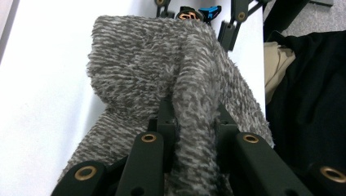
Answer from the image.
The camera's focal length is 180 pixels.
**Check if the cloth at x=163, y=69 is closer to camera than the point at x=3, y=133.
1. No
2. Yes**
2. Yes

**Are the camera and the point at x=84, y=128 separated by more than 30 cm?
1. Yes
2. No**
2. No

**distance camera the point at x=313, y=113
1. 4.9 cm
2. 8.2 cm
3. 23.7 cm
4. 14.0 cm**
3. 23.7 cm

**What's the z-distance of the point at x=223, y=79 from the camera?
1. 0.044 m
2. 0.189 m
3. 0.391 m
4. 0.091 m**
4. 0.091 m

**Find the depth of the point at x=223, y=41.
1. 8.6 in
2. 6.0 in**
2. 6.0 in

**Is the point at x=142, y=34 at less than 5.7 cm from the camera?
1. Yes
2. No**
2. No

